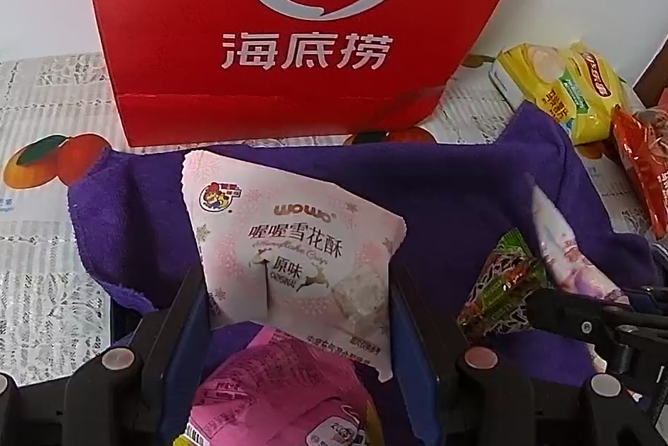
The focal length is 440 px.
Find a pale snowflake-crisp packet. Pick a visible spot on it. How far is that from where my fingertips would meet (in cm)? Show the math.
Where the fingertips would meet: pixel (295, 276), depth ≈ 13.1 cm
Pale snowflake-crisp packet: pixel (295, 255), depth ≈ 10.1 cm
Forward = object depth − fingertip depth = 10.1 − 13.1 = -3.0 cm
Right of the fingertips ≈ 0.0 cm
Down from the fingertips ≈ -1.3 cm
Distance = √(forward² + right² + down²) = √((-3.0)² + 0.0² + (-1.3)²) = 3.3 cm
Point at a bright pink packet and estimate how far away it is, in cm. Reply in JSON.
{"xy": [278, 416], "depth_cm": 14.3}
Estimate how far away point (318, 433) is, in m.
0.139
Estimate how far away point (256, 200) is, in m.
0.114
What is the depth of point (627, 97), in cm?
37.3
